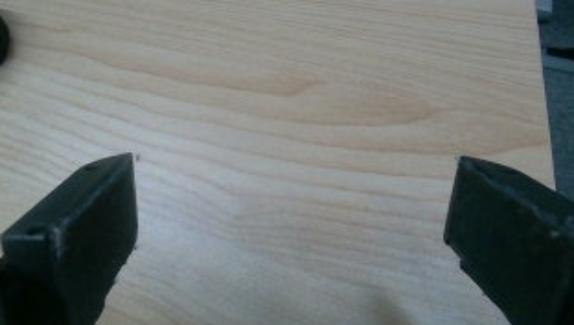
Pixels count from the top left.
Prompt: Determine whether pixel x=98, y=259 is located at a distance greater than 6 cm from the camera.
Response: Yes

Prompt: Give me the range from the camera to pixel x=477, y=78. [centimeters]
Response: About 18.6 cm

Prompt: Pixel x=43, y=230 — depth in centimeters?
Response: About 6.0 cm

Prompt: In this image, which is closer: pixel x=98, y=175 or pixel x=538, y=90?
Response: Pixel x=98, y=175

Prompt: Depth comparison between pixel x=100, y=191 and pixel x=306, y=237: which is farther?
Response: Pixel x=306, y=237

